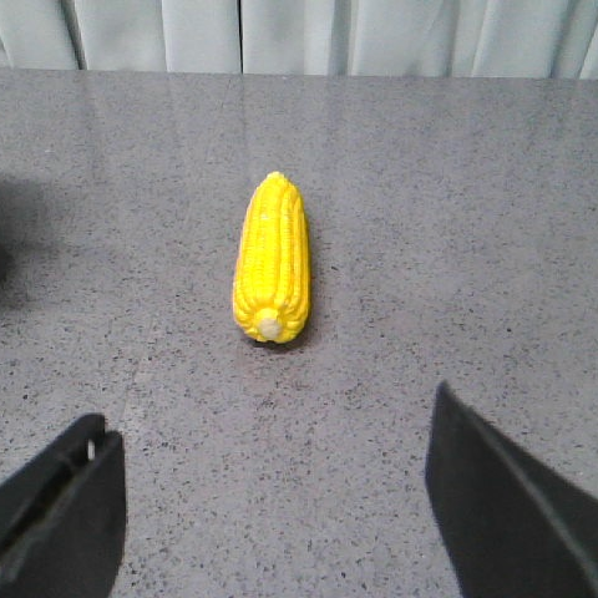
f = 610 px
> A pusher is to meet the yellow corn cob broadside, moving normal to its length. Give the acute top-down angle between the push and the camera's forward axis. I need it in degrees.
90°.
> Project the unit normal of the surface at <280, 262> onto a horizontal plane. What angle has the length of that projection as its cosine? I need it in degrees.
77°.
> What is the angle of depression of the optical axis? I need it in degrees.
42°.
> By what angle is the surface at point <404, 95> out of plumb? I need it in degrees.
90°.
